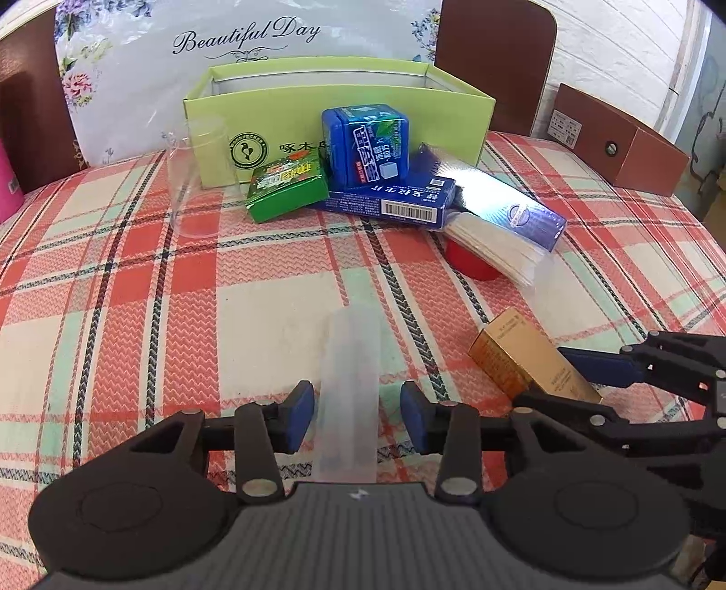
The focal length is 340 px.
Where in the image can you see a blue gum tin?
(366, 145)

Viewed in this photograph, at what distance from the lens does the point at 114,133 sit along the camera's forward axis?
0.995 ft

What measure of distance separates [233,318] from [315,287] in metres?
0.054

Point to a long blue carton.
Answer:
(499,199)

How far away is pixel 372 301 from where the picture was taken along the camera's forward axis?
20.5cm

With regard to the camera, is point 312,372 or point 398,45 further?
point 398,45

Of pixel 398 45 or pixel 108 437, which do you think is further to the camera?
pixel 398 45

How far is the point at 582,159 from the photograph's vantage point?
1.390ft

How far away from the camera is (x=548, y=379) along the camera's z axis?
0.151 m

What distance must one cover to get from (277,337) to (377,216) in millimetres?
118

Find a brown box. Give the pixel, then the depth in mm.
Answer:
(622,145), 339 mm

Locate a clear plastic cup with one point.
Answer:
[193, 181]

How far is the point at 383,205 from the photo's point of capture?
235 mm

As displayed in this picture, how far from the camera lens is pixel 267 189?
0.230 metres

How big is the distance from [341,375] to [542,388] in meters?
0.101

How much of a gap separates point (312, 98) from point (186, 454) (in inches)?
10.08

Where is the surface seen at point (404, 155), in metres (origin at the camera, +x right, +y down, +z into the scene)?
(0.035, -0.113, 0.233)

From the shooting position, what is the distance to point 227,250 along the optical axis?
22.3cm

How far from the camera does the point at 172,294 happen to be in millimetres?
195

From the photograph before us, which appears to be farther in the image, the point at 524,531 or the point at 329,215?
the point at 329,215

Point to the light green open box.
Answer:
(408,108)

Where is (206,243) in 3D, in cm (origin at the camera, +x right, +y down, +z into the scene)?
(-11.1, -4.7, 22.6)

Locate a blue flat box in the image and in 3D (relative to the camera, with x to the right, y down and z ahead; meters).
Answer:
[394, 199], at (0.026, -0.076, 0.229)
